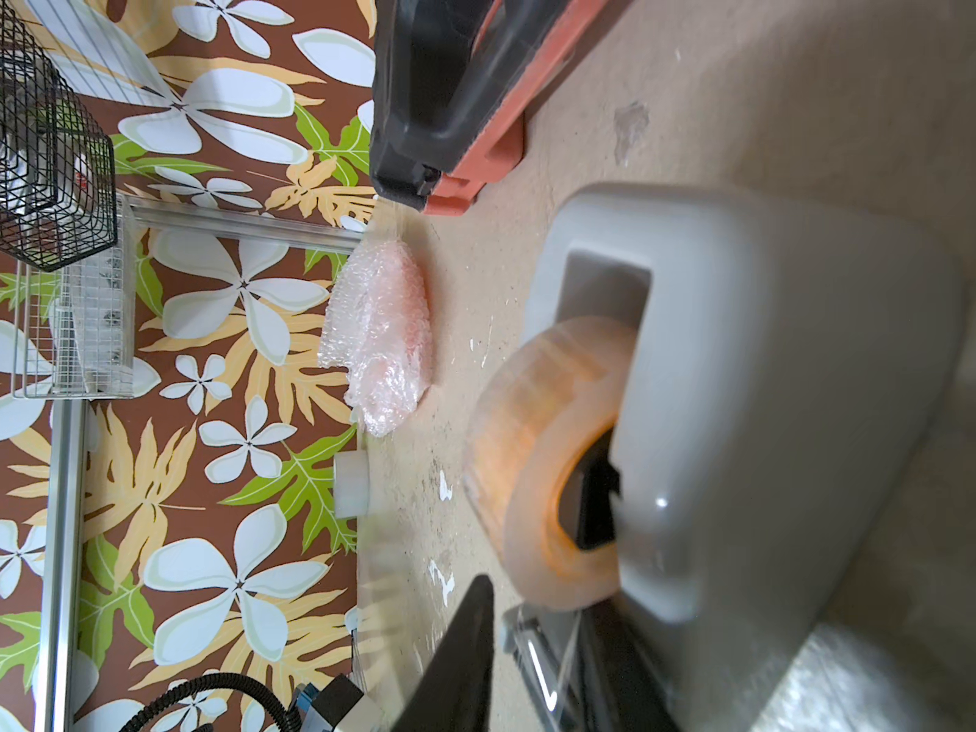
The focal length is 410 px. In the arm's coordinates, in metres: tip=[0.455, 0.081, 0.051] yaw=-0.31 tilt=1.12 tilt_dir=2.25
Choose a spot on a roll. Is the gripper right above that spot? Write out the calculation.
Roll: at (545, 462)
Where the gripper would land: (668, 561)
Gap right in the picture ~ 0.032 m (as if seen from straight overhead; perspective puts the point's pixel left of the landing spot)
Gap up in the picture ~ 0.035 m
Picture right, in the arm's axes = (cos(yaw), sin(yaw)) = (cos(-0.31), sin(-0.31)) = (0.952, -0.305)
Picture up, in the arm's axes = (-sin(yaw), cos(yaw)) = (0.305, 0.952)
Move = gap right * picture right + gap up * picture up = 0.032 * (0.952, -0.305) + 0.035 * (0.305, 0.952) = (0.041, 0.024) m
Target = tip + move = (0.455, 0.081) + (0.041, 0.024) = (0.496, 0.105) m
Distance to move = sqrt(0.041**2 + 0.024**2) = 0.048 m
Lined up (within 0.02 m)? 0.048 >= 0.02, so no
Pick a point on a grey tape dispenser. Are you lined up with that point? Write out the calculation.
Grey tape dispenser: at (743, 380)
Where the gripper would land: (668, 561)
Gap right in the picture ~ 0.054 m
Gap up in the picture ~ 0.047 m
Picture right, in the arm's axes = (cos(yaw), sin(yaw)) = (cos(-0.31), sin(-0.31)) = (0.952, -0.305)
Picture up, in the arm's axes = (-sin(yaw), cos(yaw)) = (0.305, 0.952)
Move = gap right * picture right + gap up * picture up = 0.054 * (0.952, -0.305) + 0.047 * (0.305, 0.952) = (0.066, 0.028) m
Target = tip + move = (0.455, 0.081) + (0.066, 0.028) = (0.521, 0.109) m
Distance to move = sqrt(0.066**2 + 0.028**2) = 0.072 m
Lined up (within 0.02 m)? 0.072 >= 0.02, so no
